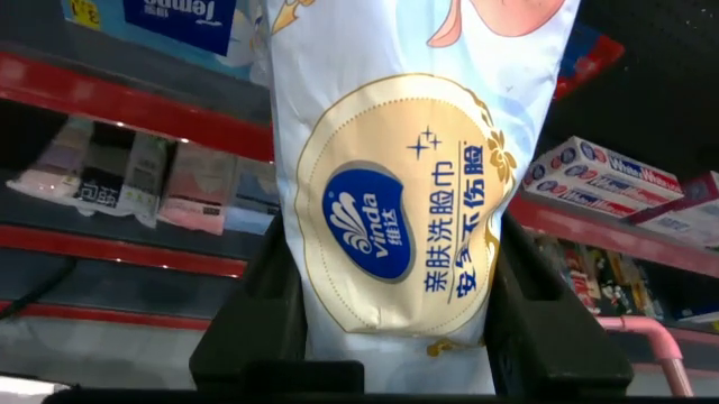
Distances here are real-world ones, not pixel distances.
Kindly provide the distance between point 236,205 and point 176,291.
43 centimetres

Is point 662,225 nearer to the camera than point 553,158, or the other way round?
point 553,158

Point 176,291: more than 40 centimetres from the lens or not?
yes

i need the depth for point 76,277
90 centimetres

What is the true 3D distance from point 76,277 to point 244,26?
89 centimetres

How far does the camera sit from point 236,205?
70 centimetres

